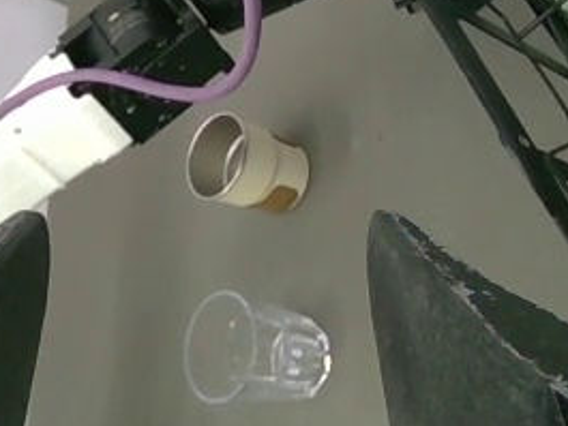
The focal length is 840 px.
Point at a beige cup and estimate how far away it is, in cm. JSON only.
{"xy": [238, 165], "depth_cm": 77.0}
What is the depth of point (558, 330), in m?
0.09
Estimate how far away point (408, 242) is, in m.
0.12
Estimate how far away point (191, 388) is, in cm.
78.9
